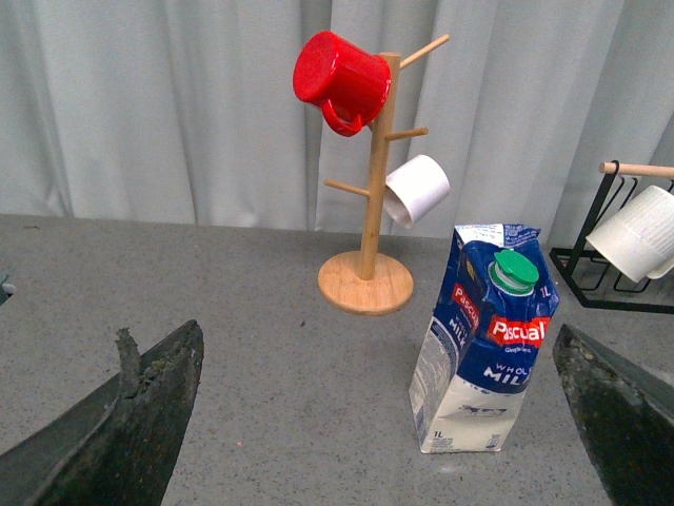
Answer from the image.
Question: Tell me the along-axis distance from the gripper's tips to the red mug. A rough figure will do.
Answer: It's 33 centimeters.

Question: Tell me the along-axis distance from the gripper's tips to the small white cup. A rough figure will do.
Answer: It's 39 centimeters.

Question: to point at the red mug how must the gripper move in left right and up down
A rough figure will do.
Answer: Move 0 centimeters left and 2 centimeters up.

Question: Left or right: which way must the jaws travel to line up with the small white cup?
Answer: Hmm, right.

